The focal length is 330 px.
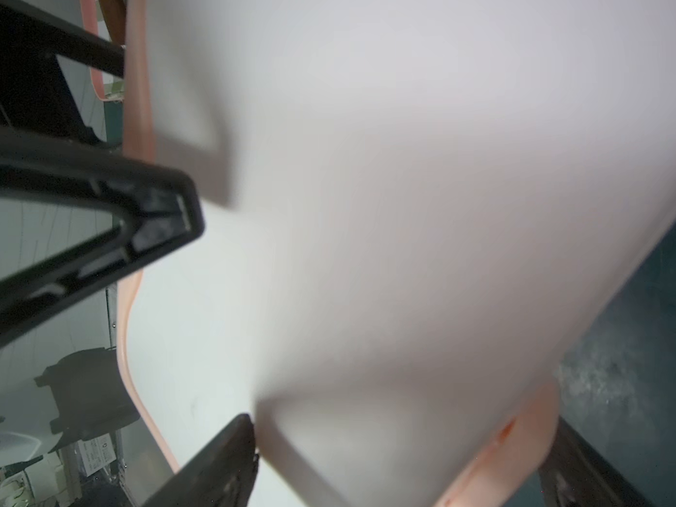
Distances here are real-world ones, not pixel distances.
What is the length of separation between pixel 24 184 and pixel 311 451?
0.084 meters

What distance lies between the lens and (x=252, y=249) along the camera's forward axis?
0.282 feet

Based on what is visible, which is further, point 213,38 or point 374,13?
point 213,38

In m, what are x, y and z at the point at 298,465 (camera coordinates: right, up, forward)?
(-0.010, -0.056, 0.096)

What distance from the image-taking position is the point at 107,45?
0.460ft

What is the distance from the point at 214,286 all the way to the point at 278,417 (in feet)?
0.132

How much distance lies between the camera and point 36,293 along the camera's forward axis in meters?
0.084

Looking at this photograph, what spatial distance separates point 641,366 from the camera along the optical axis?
0.153 meters

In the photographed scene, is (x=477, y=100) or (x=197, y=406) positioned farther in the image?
(x=197, y=406)

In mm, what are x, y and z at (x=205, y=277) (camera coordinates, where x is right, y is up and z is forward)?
(-38, -7, 104)

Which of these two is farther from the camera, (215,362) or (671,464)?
(671,464)

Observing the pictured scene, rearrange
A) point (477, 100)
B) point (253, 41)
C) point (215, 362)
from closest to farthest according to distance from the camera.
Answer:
point (477, 100) → point (253, 41) → point (215, 362)

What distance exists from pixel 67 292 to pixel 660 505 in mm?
277

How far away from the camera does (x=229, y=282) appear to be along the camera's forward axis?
9.7 centimetres

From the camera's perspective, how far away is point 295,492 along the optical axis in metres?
0.099

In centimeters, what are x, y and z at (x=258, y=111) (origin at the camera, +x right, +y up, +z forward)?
(-1.6, 2.8, 7.3)

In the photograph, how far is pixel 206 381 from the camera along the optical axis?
12.1cm

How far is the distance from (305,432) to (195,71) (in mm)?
90

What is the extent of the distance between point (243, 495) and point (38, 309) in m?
0.068

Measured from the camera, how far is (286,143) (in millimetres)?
70

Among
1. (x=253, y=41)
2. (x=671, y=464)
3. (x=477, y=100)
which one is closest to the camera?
(x=477, y=100)

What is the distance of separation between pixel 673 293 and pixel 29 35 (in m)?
0.287

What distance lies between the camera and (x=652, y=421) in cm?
15.3
